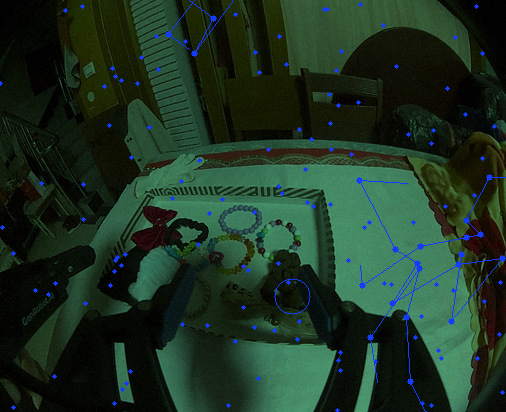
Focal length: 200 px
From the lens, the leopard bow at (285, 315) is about 7.2 inches away.
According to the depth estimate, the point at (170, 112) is 35.1 inches from the camera.
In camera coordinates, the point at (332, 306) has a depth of 2.9 inches.
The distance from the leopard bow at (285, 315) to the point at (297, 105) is 33.0 inches.
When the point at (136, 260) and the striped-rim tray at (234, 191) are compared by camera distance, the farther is the striped-rim tray at (234, 191).
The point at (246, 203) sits 13.4 inches from the camera.
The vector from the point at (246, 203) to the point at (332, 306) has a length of 10.9 inches.
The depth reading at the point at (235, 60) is 26.0 inches.
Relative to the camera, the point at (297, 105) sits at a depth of 29.0 inches.
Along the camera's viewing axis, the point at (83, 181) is 66.6 inches out.
